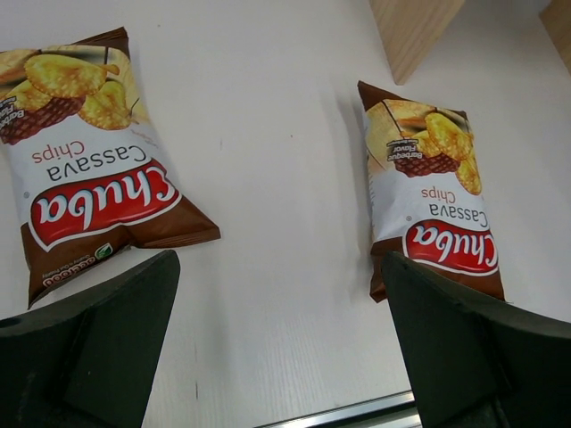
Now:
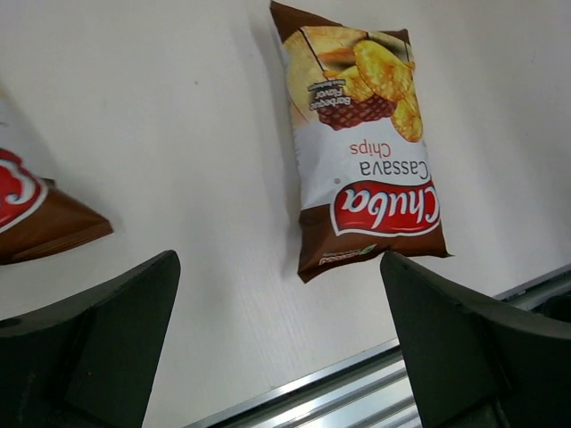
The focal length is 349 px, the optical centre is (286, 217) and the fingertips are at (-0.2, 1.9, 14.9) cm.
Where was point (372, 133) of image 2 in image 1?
[440, 182]
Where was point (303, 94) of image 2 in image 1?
[382, 148]
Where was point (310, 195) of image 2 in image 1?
[384, 230]
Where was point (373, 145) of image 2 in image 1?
[441, 192]
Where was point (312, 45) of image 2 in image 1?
[392, 112]
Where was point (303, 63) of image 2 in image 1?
[383, 126]
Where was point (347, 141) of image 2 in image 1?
[419, 187]
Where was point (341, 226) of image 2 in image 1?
[411, 256]
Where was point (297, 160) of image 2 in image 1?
[372, 201]
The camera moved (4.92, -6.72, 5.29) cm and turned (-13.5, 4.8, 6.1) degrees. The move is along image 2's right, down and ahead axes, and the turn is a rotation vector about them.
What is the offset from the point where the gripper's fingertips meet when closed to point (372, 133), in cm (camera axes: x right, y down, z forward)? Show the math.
In image 1: (440, 182)
Lens distortion: small
With the camera's turn undone = (440, 182) rotated by (13.5, -4.8, -6.1) degrees = (405, 83)
Disparity in y = 83 - 133 = -50 px
Pixels from centre = 83 - 217 = -134 px
Depth = (focal length × move down - pixels from centre × move ahead) / disparity = (349 × (-6.72) - (-134) × 5.29) / (-50) = (-2345.28 - (-708.86)) / (-50) = -1636.42 / (-50) = 32.7 cm
Right of the camera = (x - centre x) × depth / focal length = (372 - 286) × 32.7 / 349 = 8.1 cm
Down from the camera = (y - centre y) × depth / focal length = (133 - 217) × 32.7 / 349 = -7.9 cm
Offset = (right, down, depth) - fingertips = (8.1, -7.9, 32.7) - (-0.2, 1.9, 14.9) = (8.3, -9.8, 17.8) cm
Between the fingers? no
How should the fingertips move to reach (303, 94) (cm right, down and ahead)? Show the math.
In image 1: (382, 148)
Lens distortion: small
With the camera's turn undone = (382, 148) rotated by (13.5, -4.8, -6.1) degrees = (345, 50)
Disparity in y = 50 - 94 = -44 px
Pixels from centre = 50 - 217 = -167 px
Depth = (focal length × move down - pixels from centre × move ahead) / disparity = (349 × (-6.72) - (-167) × 5.29) / (-44) = (-2345.28 - (-883.43)) / (-44) = -1461.85 / (-44) = 33.2 cm
Right of the camera = (x - centre x) × depth / focal length = (303 - 286) × 33.2 / 349 = 1.6 cm
Down from the camera = (y - centre y) × depth / focal length = (94 - 217) × 33.2 / 349 = -11.7 cm
Offset = (right, down, depth) - fingertips = (1.6, -11.7, 33.2) - (-0.2, 1.9, 14.9) = (1.8, -13.6, 18.3) cm
Between the fingers? no
